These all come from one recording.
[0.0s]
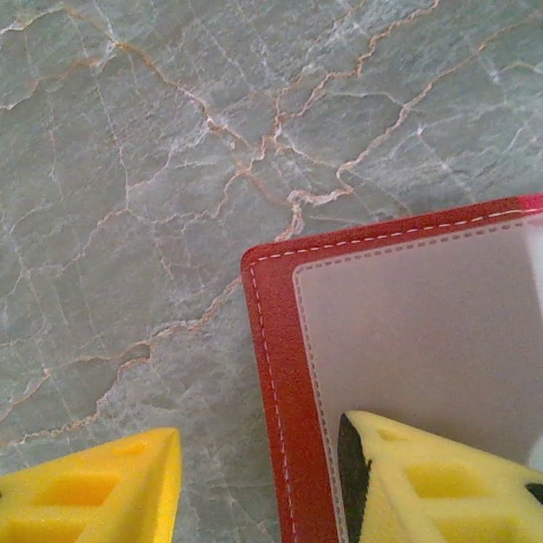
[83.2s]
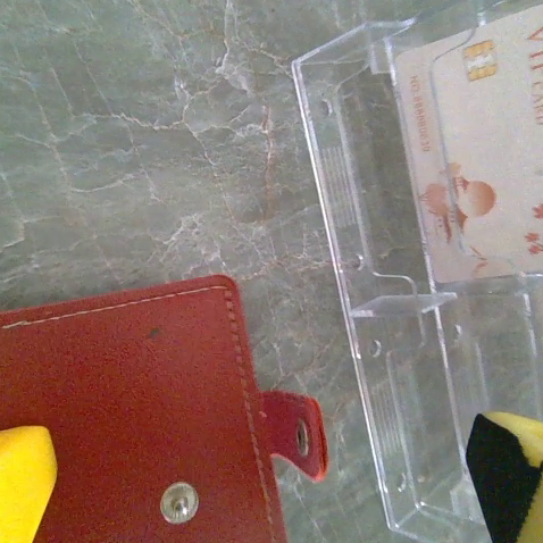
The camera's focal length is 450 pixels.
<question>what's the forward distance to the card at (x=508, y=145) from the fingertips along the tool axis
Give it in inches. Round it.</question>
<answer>About 3 in.</answer>
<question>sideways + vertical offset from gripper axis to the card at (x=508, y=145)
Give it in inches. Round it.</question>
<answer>3 in to the right / 2 in up.</answer>
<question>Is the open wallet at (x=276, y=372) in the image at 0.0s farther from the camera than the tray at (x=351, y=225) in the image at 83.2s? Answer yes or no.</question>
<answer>No.</answer>
